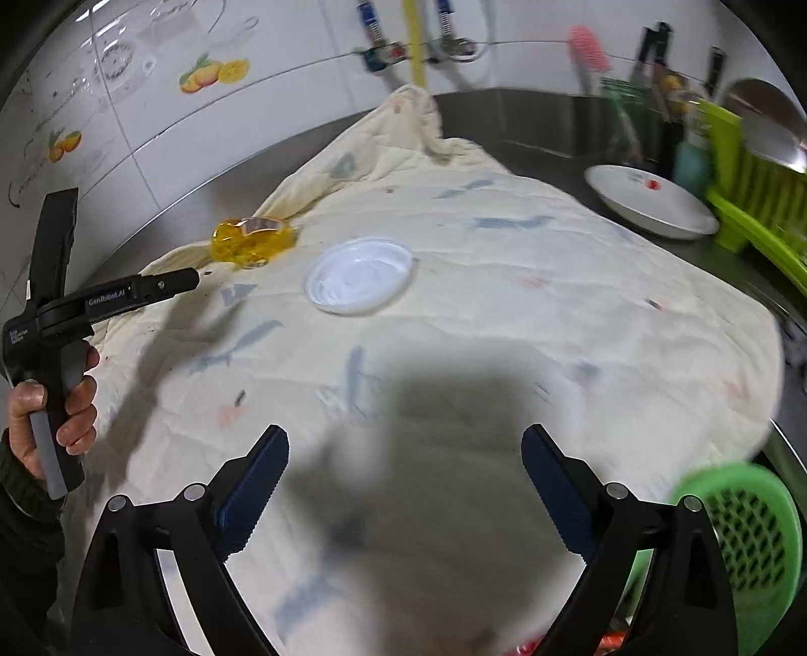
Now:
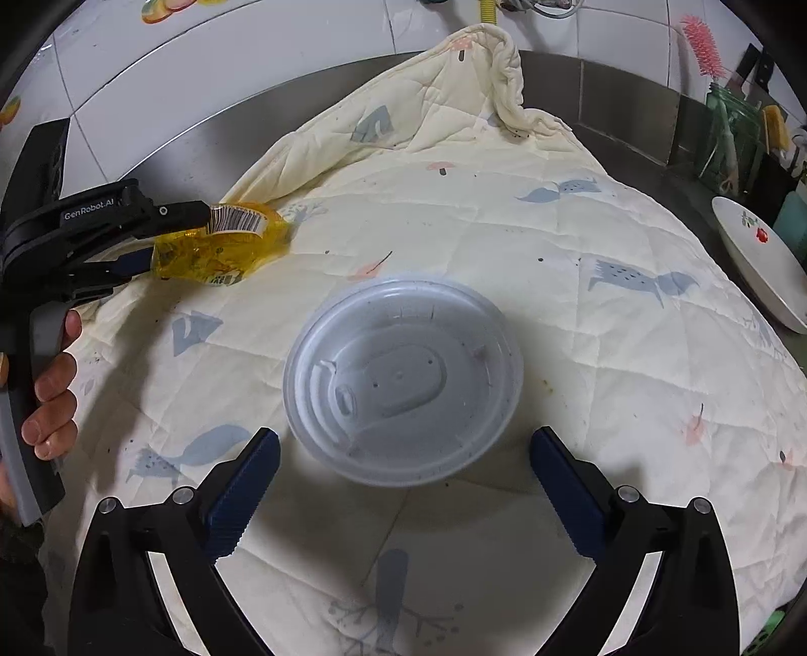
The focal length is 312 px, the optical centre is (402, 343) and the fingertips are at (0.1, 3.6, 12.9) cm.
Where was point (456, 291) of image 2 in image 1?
[388, 241]
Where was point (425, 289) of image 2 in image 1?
[372, 243]
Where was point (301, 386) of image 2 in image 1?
[310, 289]
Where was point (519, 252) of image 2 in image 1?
[429, 224]
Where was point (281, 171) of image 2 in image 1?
[287, 200]
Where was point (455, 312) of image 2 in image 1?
[387, 251]
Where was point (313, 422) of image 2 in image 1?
[317, 299]
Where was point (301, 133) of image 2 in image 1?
[297, 175]
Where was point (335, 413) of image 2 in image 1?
[327, 299]
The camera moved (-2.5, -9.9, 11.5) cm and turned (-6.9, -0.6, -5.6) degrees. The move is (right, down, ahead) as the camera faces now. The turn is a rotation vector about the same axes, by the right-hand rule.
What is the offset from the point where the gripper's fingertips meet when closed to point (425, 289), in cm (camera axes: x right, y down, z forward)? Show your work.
Same point in image 1: (372, 243)
Lens distortion: small
Without the rotation = (372, 243) rotated by (6.9, 0.6, 5.6) degrees = (386, 197)
Shift in y = 197 - 289 = -92 px
Pixels from centre = 197 - 343 = -146 px
Depth = (focal length * move down - pixels from centre * move ahead) / shift = (312 * (-9.9) - (-146) * 11.5) / (-92) = (-3088.8 - (-1679)) / (-92) = -1409.8 / (-92) = 15.3 cm
Right of the camera = (x - centre x) * depth / focal length = (425 - 402) * 15.3 / 312 = 1.1 cm
Down from the camera = (y - centre y) * depth / focal length = (289 - 343) * 15.3 / 312 = -2.6 cm
Offset = (right, down, depth) - fingertips = (1.1, -2.6, 15.3) - (0.1, 3.6, 12.9) = (1.0, -6.2, 2.4) cm
Would closing now pinch that exact spot? no
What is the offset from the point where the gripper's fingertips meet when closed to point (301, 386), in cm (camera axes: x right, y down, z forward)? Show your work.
Same point in image 1: (310, 289)
Lens distortion: small
Without the rotation = (310, 289) rotated by (6.9, 0.6, 5.6) degrees = (319, 241)
Shift in y = 241 - 386 = -145 px
Pixels from centre = 241 - 343 = -102 px
Depth = (focal length * move down - pixels from centre * move ahead) / shift = (312 * (-9.9) - (-102) * 11.5) / (-145) = (-3088.8 - (-1173)) / (-145) = -1915.8 / (-145) = 13.2 cm
Right of the camera ~ -4.5 cm
Down from the camera ~ 1.9 cm
Offset = (right, down, depth) - fingertips = (-4.5, 1.9, 13.2) - (0.1, 3.6, 12.9) = (-4.6, -1.7, 0.3) cm
Would closing now pinch that exact spot? maybe
